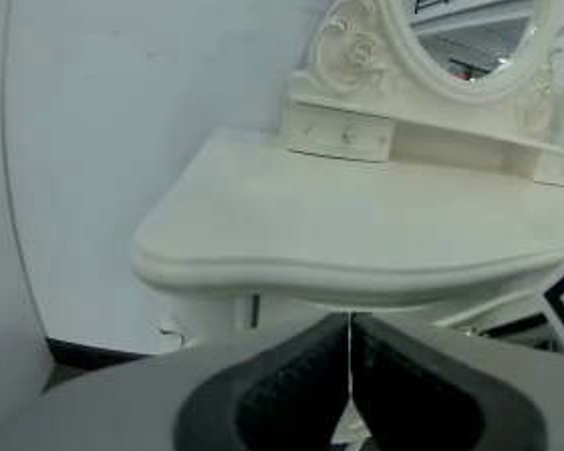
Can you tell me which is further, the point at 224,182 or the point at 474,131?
the point at 474,131

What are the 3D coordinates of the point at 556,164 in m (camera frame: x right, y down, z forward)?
(0.634, -0.115, 0.518)

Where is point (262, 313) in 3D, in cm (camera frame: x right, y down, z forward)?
(-1.6, 7.2, 25.6)

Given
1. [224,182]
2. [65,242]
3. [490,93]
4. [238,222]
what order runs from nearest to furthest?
[238,222], [224,182], [490,93], [65,242]

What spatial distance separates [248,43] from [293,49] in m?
0.088

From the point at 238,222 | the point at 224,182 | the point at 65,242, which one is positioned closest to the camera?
the point at 238,222

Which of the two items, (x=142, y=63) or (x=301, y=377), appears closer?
(x=301, y=377)

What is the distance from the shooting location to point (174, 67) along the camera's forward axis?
0.533m

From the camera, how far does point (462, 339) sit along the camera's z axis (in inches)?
3.07

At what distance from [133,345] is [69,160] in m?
0.500

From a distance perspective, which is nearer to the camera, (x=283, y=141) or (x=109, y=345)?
(x=283, y=141)

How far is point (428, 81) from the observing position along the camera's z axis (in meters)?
0.525

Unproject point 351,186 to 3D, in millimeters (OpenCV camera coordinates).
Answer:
(84, -46, 359)

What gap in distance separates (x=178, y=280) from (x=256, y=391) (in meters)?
0.136

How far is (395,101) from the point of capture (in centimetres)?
54.8

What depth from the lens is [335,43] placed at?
490 millimetres

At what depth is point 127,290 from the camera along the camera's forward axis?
2.402 feet

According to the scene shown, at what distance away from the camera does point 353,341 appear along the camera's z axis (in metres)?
0.101

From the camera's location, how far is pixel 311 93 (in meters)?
0.532

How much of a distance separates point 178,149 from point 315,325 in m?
0.576

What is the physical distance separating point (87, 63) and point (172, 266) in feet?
1.861

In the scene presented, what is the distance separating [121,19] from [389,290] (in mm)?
649

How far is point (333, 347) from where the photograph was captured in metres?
0.095
